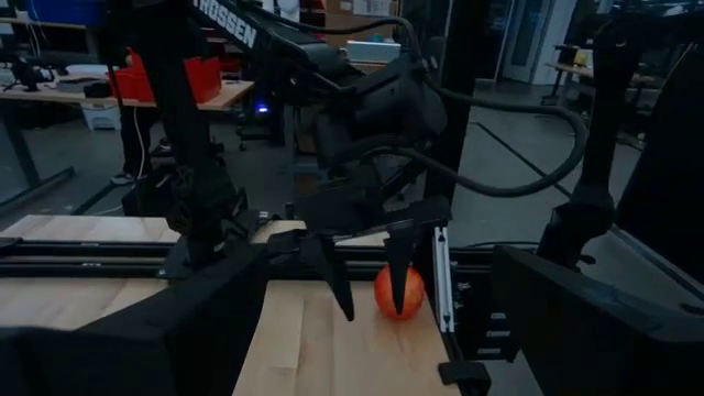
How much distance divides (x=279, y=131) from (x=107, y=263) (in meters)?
2.970

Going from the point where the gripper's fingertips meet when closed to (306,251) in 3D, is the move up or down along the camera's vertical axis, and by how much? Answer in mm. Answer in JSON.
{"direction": "down", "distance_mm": 30}

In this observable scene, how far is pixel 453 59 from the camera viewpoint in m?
0.440

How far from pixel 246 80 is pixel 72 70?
41.19 inches

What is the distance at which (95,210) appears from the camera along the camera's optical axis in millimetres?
2312

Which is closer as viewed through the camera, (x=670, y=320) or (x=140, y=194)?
(x=670, y=320)

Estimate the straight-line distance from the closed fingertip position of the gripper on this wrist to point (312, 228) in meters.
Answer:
0.193

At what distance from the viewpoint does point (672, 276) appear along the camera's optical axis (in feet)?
6.648

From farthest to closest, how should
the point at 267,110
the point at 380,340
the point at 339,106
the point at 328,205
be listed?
the point at 267,110 > the point at 380,340 > the point at 339,106 > the point at 328,205

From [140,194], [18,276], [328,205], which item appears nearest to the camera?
[328,205]

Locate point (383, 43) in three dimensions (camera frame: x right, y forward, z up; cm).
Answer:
(16.0, 196.5, 87.3)

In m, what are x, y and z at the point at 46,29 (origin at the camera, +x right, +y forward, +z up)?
(-2.949, 3.382, 1.649)

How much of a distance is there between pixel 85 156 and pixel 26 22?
1539 millimetres

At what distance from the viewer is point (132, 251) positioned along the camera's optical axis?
60.2 centimetres

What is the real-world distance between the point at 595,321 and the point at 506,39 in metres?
5.983

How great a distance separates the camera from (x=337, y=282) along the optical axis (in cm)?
34.8

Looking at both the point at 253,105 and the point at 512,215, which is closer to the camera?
the point at 512,215

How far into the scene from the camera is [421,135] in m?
0.315

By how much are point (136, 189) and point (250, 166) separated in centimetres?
95.0

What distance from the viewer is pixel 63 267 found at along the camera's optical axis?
55.3 centimetres

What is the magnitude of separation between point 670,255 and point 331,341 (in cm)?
245.5

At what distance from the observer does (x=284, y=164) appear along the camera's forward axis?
10.045 ft

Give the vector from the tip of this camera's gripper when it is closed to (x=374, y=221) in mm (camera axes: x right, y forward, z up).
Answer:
(8, 204, 1)

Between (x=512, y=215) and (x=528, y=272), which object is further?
(x=512, y=215)

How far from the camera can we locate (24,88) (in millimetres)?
1832

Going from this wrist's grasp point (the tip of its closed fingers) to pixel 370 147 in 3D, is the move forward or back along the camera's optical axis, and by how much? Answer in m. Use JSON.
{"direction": "forward", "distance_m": 0.225}

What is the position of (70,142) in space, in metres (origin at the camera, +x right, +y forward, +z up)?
(-2.662, 3.307, 0.551)
